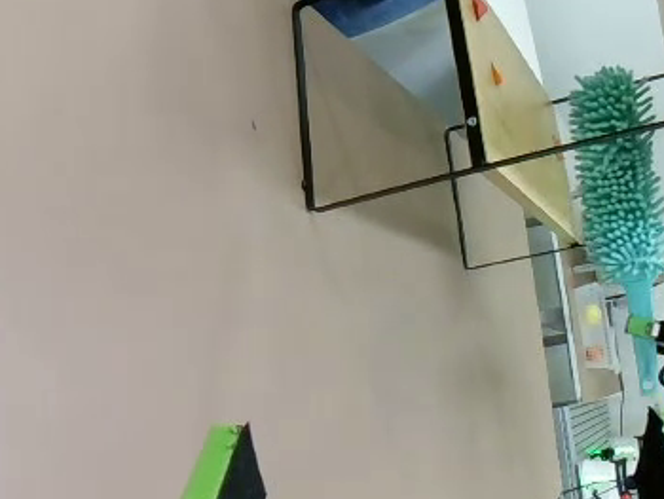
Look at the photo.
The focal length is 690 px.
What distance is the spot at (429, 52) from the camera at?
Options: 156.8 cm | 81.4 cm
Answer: 156.8 cm
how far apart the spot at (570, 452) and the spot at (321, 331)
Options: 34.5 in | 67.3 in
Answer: 67.3 in
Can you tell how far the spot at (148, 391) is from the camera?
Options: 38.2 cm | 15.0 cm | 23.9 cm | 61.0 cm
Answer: 38.2 cm
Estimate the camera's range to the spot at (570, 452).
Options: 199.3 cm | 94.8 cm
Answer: 199.3 cm
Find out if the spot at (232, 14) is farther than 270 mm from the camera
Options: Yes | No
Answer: Yes
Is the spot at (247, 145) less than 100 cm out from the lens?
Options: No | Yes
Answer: Yes
